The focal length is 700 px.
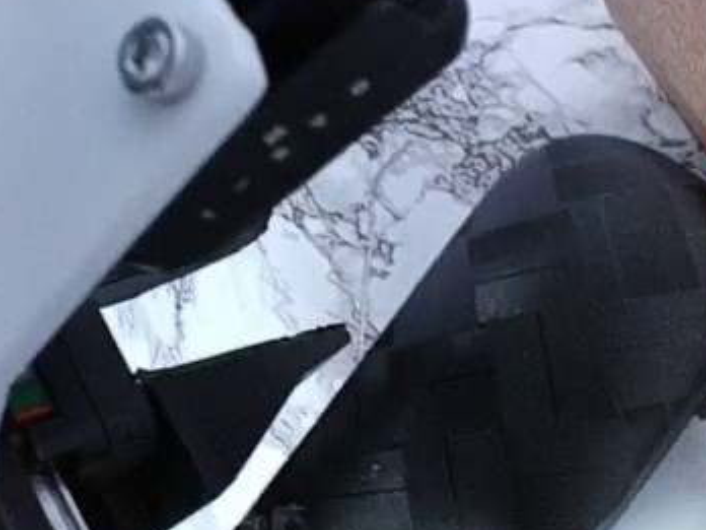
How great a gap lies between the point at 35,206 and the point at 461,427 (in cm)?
9.5

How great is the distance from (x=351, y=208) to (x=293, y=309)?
0.04m

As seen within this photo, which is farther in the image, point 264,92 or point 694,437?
point 694,437

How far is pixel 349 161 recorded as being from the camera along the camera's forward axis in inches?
8.89

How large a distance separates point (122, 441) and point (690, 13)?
12.8cm

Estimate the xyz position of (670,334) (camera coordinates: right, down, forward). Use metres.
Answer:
(0.057, 0.013, 0.118)

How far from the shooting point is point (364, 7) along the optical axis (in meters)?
0.06

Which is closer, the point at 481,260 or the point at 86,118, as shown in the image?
the point at 86,118

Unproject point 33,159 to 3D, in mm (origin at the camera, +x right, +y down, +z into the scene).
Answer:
(-29, -9, 58)

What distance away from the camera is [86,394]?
9.6cm

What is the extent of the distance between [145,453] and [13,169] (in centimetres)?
5.6

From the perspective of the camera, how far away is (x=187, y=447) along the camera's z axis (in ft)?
0.34

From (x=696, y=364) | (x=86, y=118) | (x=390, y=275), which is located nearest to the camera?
(x=86, y=118)

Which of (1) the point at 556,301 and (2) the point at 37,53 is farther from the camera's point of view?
(1) the point at 556,301

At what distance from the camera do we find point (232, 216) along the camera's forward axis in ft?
0.22

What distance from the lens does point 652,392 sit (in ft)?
0.38

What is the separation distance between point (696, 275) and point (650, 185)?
0.068ft

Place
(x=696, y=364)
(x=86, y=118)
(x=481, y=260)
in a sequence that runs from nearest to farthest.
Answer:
(x=86, y=118)
(x=696, y=364)
(x=481, y=260)

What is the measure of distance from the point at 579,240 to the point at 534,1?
100 millimetres

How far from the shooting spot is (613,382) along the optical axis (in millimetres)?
119

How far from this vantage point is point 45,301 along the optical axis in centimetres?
5.9

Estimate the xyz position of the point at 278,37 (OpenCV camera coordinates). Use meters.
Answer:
(-0.006, -0.019, 0.058)

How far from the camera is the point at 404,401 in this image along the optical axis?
0.14 m
